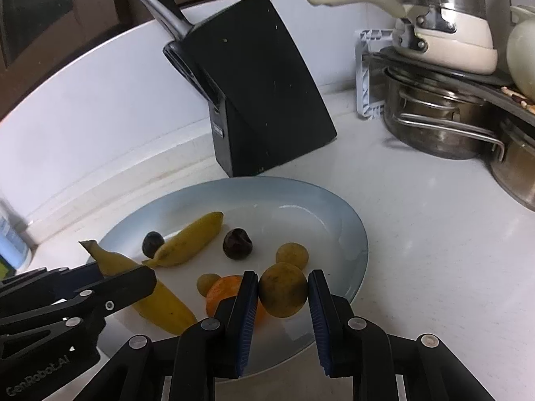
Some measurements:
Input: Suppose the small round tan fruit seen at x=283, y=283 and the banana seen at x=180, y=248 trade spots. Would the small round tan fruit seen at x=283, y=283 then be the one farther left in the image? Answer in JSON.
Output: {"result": "yes"}
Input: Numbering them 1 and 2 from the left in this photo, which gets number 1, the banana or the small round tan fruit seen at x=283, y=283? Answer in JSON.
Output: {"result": "the banana"}
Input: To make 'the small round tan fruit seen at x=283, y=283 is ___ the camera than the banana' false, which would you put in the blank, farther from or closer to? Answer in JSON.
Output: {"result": "farther from"}
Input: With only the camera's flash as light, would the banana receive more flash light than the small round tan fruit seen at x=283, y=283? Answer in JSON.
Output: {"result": "no"}
